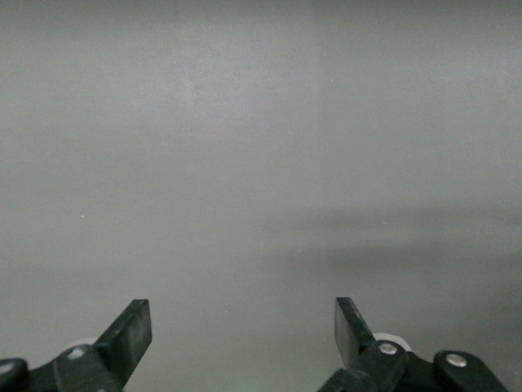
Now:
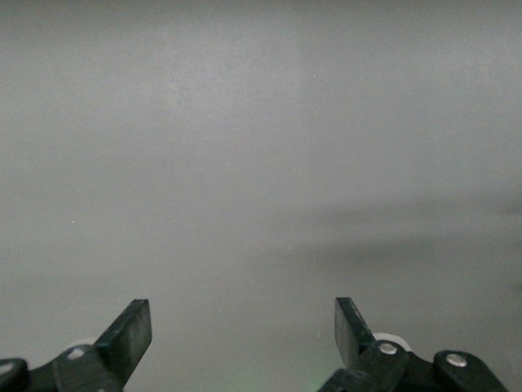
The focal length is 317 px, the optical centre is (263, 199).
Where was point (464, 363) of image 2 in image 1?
on the gripper
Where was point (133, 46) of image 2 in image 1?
[152, 44]
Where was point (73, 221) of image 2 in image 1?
[83, 216]
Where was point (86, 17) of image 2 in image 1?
[106, 12]
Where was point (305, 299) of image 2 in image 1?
[312, 302]
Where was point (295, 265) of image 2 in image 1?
[304, 267]
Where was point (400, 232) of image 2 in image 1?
[409, 239]
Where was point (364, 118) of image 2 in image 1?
[379, 124]
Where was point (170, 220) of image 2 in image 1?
[181, 218]
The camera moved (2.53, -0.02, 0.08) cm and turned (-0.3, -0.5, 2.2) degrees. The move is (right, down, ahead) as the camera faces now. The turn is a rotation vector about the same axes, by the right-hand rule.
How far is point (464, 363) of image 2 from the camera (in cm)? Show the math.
Match in image 1: it moves with the camera, so can't triangulate
Estimated depth ~ 9.3 cm
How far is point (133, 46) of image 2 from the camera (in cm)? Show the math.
Match in image 1: (152, 44)
Lens distortion: small
With the camera's turn undone = (152, 44) rotated by (0.3, 0.5, -2.2) degrees = (149, 47)
Disparity in x = 149 - 133 = 16 px
Pixels from centre = 149 - 263 = -114 px
Depth = (focal length * move right - pixels from centre * move ahead) / disparity = (317 * 2.53 - (-114) * 0.08) / 16 = (802.01 - (-9.12)) / 16 = 811.13 / 16 = 50.7 cm
